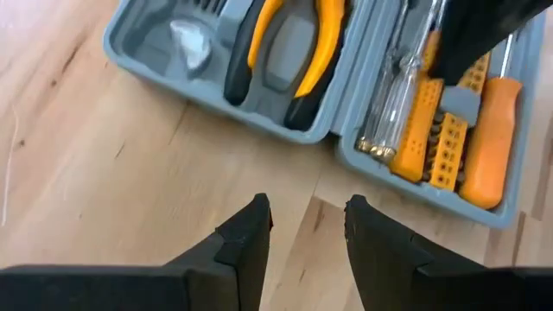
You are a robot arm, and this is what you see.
| the spot at pixel (198, 147) farther than the spot at pixel (237, 232) by | 87 millimeters |
| the spot at pixel (237, 232) / the spot at pixel (234, 69) distance | 105 millimeters |
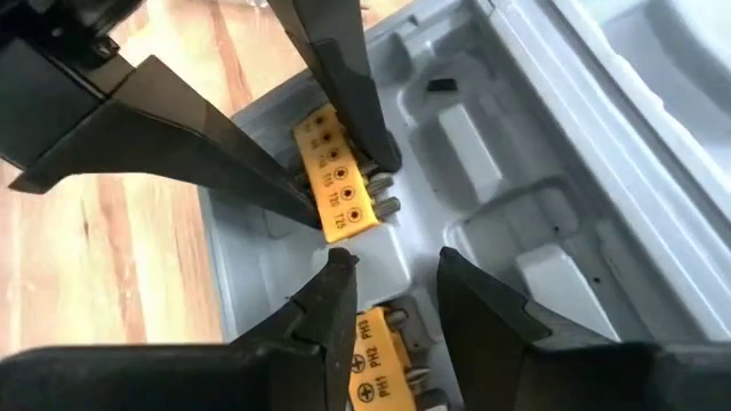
| the spot at pixel (70, 266) farther than the spot at pixel (553, 66) by | 88 millimeters |
| the spot at pixel (264, 159) / the spot at pixel (484, 311) distance | 82 millimeters |
